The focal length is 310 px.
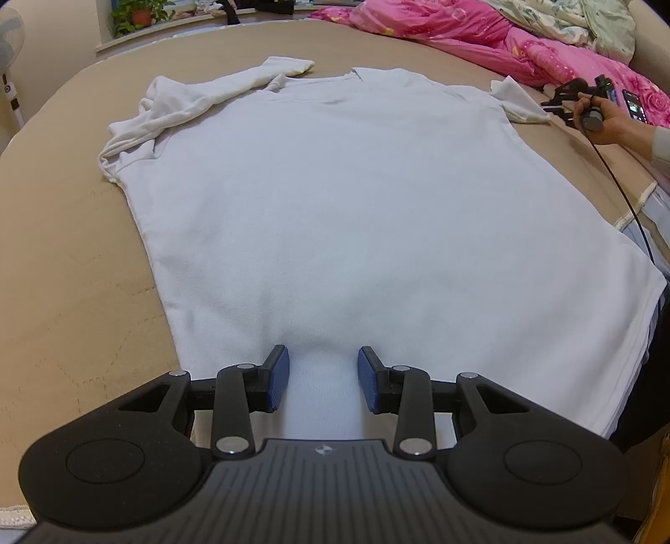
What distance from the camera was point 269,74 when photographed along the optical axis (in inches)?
13.89

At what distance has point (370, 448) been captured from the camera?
0.200ft

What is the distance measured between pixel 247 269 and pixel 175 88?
281 millimetres

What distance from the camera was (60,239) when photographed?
0.177m

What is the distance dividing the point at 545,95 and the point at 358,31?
0.785m

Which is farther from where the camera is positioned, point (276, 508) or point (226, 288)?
point (226, 288)

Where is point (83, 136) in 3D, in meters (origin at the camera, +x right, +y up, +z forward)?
(-0.310, 0.182, 0.275)

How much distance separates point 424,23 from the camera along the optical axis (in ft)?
2.753

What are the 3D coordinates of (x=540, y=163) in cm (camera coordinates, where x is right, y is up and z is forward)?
(25.1, 13.6, 28.5)

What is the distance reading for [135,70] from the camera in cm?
51.9

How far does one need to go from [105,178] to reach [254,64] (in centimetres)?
38.5

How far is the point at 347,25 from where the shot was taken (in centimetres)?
113.1

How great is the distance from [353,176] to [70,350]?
228mm

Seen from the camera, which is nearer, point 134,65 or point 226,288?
point 226,288

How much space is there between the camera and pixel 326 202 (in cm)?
20.8

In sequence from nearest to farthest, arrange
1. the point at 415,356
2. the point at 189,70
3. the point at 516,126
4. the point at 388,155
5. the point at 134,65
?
the point at 415,356 < the point at 388,155 < the point at 516,126 < the point at 189,70 < the point at 134,65

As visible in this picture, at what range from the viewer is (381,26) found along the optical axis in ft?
3.097

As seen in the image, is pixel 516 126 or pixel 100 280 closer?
pixel 100 280

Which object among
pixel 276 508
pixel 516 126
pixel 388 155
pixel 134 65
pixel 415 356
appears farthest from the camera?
pixel 134 65

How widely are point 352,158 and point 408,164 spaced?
0.048 metres

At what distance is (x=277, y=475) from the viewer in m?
0.053

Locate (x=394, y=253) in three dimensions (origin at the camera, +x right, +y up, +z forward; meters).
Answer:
(0.038, 0.015, 0.176)

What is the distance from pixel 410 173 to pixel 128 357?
9.38 inches
